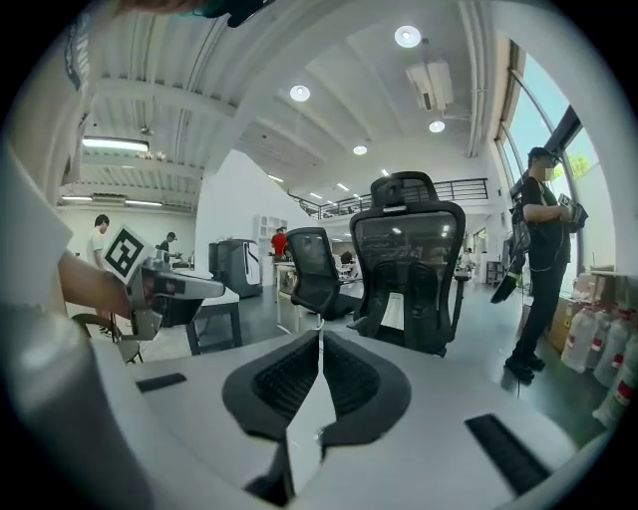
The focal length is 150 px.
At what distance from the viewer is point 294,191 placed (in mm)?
6790

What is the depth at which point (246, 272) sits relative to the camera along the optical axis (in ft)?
8.24

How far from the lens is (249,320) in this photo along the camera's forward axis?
165.8cm

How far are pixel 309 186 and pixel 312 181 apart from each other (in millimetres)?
274

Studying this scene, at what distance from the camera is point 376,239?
68.4cm

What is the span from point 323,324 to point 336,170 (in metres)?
6.55

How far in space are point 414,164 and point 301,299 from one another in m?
6.27

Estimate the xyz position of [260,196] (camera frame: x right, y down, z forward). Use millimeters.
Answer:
(-1658, -1648, 3801)

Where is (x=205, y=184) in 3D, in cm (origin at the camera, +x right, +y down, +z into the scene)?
(-225.1, -140.7, 234.4)

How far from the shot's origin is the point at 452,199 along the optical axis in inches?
157.81

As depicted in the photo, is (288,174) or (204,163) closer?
(204,163)

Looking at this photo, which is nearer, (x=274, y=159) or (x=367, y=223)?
(x=367, y=223)

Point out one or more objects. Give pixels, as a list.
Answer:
- person [543, 270]

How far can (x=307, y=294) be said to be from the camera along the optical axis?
1.14 metres

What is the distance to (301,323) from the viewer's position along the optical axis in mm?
1722

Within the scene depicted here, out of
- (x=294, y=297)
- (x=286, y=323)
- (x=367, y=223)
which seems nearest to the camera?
(x=367, y=223)

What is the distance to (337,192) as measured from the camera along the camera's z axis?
6787 millimetres

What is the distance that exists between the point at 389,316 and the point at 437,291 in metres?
0.23
